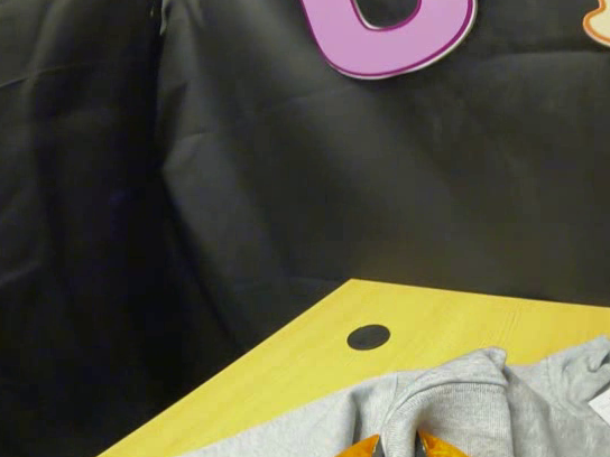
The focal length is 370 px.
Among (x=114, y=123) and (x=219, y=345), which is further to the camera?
(x=219, y=345)

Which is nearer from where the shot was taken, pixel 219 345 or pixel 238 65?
pixel 238 65

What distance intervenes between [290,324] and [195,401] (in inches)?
7.95

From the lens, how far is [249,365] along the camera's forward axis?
0.453 metres

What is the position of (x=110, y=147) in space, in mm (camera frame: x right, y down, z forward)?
(-446, -216, 699)

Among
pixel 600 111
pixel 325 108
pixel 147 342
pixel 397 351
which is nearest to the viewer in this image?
pixel 600 111

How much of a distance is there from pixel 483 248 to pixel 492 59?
0.909 feet

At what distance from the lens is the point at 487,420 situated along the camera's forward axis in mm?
119

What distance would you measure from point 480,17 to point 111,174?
747 millimetres

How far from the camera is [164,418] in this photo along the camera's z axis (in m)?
0.406

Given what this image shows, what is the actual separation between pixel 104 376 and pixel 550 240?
95.9cm

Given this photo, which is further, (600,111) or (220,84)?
(220,84)

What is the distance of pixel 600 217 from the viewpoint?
30.1 centimetres

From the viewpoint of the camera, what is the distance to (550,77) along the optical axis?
28.8 cm

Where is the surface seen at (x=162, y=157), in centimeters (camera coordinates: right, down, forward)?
(-32.3, -18.3, 74.0)

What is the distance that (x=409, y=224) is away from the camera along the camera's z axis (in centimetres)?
49.9

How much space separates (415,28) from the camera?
0.369 metres

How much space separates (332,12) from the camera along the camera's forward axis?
17.02 inches

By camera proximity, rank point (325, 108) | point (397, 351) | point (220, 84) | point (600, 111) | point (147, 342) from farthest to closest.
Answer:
1. point (147, 342)
2. point (220, 84)
3. point (325, 108)
4. point (397, 351)
5. point (600, 111)

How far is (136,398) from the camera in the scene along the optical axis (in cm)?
76.0

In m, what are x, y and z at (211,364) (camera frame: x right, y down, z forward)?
(-0.258, 0.376, 0.841)

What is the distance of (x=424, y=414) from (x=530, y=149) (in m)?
0.352

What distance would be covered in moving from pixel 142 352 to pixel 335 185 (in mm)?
649
